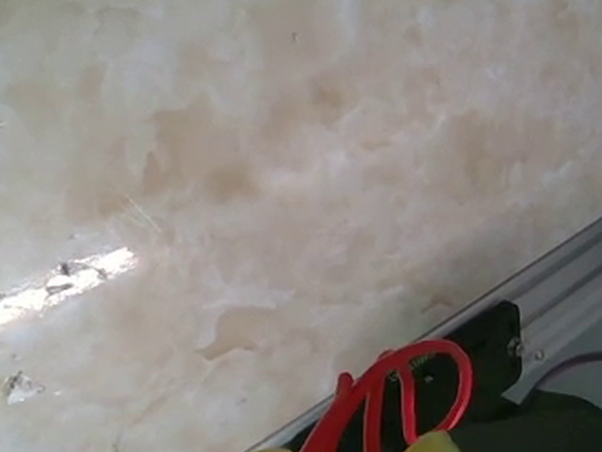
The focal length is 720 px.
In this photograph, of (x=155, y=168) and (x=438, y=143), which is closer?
(x=155, y=168)

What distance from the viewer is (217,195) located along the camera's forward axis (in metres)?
0.345

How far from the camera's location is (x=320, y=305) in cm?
40.3

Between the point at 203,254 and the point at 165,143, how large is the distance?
5.9cm

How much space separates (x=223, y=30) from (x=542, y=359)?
378 mm

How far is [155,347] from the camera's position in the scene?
344 mm

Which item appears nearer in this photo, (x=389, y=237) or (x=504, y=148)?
(x=389, y=237)

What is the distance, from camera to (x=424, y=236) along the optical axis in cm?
44.3

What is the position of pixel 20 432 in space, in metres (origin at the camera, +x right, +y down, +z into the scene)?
(-0.123, 0.091, 0.313)

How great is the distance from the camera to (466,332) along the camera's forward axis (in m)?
0.480

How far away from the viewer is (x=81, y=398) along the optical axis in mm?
326

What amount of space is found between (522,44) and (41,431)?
0.357 m

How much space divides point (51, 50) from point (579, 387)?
0.529 m

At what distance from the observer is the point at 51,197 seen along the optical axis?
0.969 feet

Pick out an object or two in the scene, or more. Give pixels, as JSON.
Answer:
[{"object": "red cable", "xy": [354, 398]}]

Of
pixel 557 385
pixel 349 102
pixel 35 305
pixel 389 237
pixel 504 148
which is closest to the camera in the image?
pixel 35 305

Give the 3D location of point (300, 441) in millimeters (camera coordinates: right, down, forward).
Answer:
(-1, 127, 420)

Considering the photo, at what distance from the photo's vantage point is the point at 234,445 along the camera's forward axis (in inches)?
15.37
